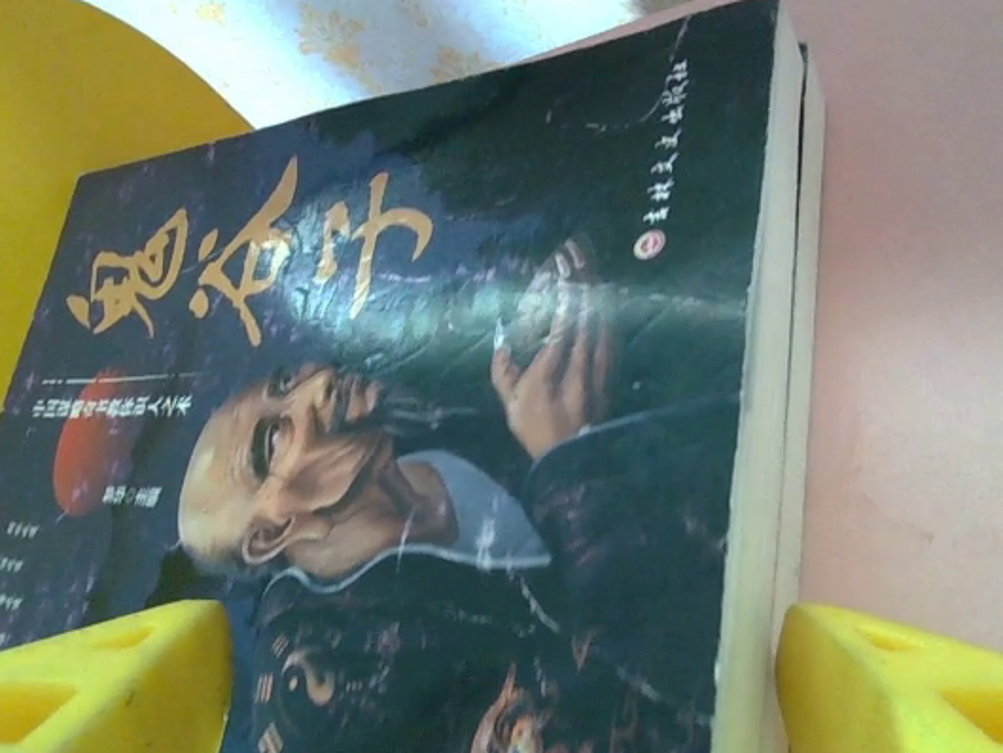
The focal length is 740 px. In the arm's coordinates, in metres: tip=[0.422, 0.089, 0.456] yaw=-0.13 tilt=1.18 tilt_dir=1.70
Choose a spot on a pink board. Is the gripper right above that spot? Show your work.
Pink board: at (969, 288)
Where the gripper would land: (624, 697)
Offset right in the image ~ 0.070 m
Offset up in the image ~ 0.054 m
Image right, in the arm's axes = (cos(yaw), sin(yaw)) = (cos(-0.13), sin(-0.13)) = (0.992, -0.130)
Image up, in the arm's axes = (-sin(yaw), cos(yaw)) = (0.130, 0.992)
Move = offset right * image right + offset up * image up = 0.070 * (0.992, -0.130) + 0.054 * (0.130, 0.992) = (0.076, 0.044) m
New position = tip + move = (0.422, 0.089) + (0.076, 0.044) = (0.498, 0.133) m
Length of the move = sqrt(0.076**2 + 0.044**2) = 0.088 m
Lined up (within 0.02 m)? 0.088 >= 0.02, so no
